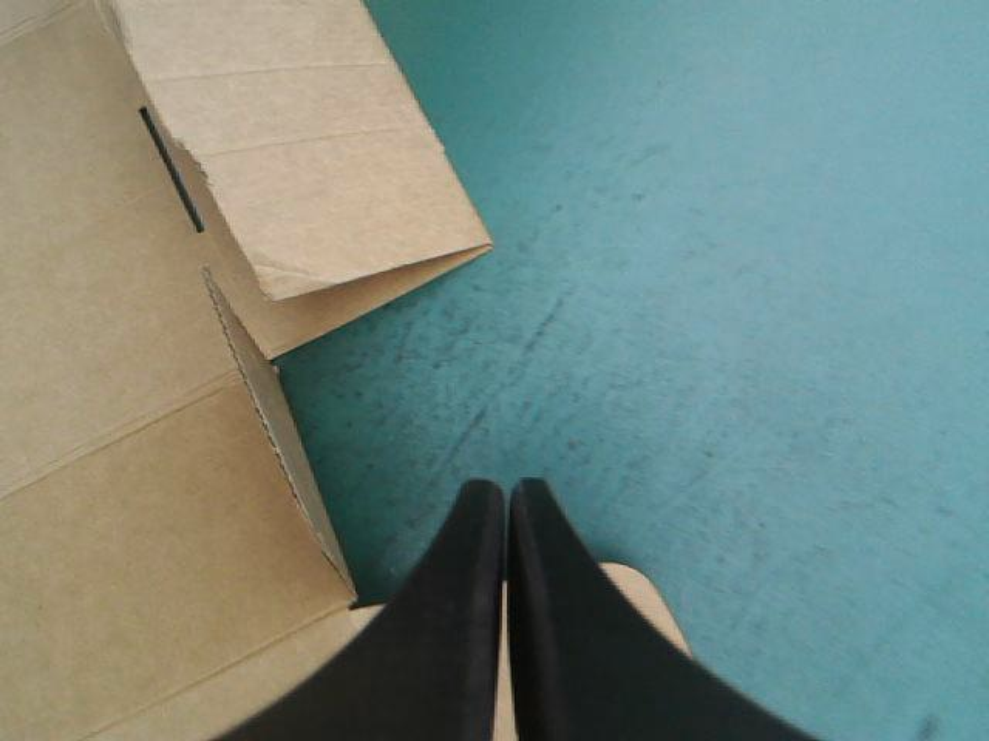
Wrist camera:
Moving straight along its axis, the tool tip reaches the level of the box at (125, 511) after fifteen centimetres.
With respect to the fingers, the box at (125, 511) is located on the left.
